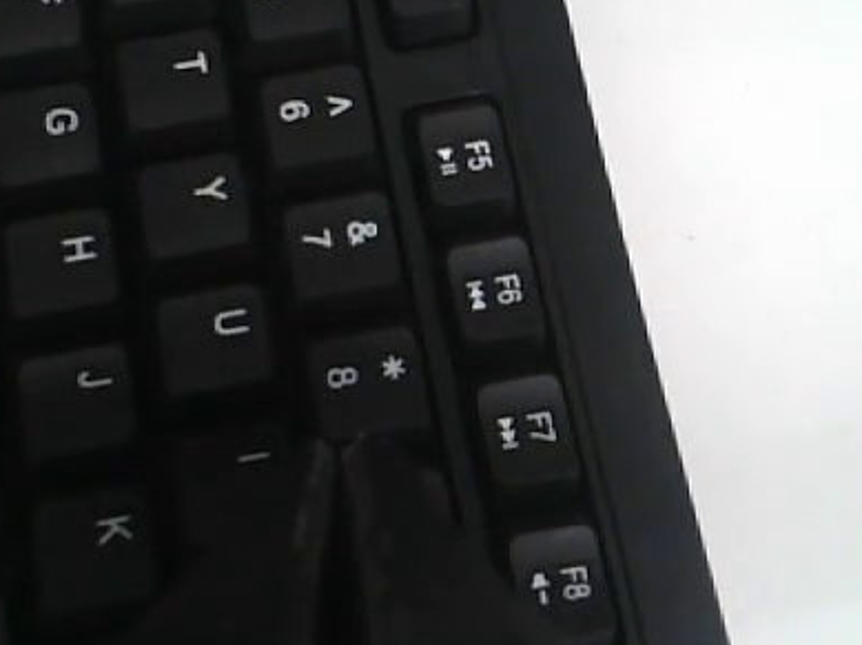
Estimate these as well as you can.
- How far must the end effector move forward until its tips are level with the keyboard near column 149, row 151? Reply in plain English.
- Only counting the approach direction, the keyboard is forward of the fingertip plane by 5 cm.
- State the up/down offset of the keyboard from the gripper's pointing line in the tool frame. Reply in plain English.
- In the end effector frame, the vertical misalignment between the approach axis and the keyboard is 4 cm up.
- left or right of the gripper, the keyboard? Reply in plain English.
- The keyboard is positioned to the gripper's left.
